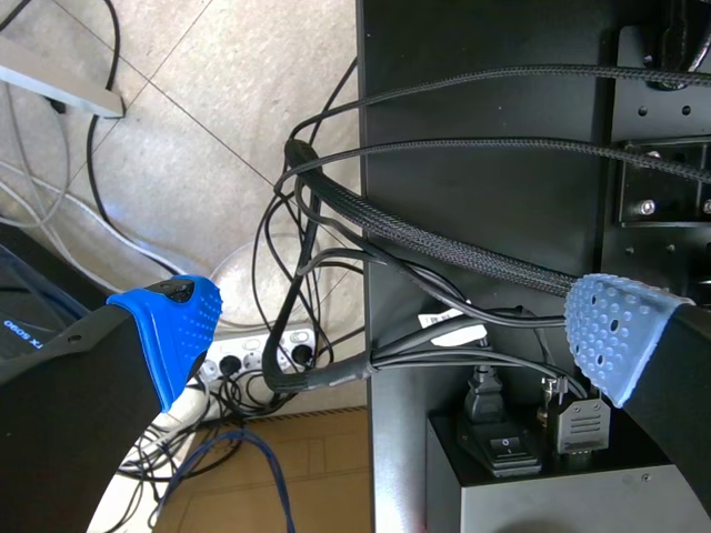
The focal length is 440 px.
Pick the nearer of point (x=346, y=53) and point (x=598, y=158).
Point (x=598, y=158).

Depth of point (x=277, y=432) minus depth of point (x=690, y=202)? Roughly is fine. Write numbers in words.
Five hundred six millimetres.

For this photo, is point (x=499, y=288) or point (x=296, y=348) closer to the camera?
Point (x=499, y=288).

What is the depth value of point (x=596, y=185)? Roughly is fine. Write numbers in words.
Two hundred ninety-five millimetres.

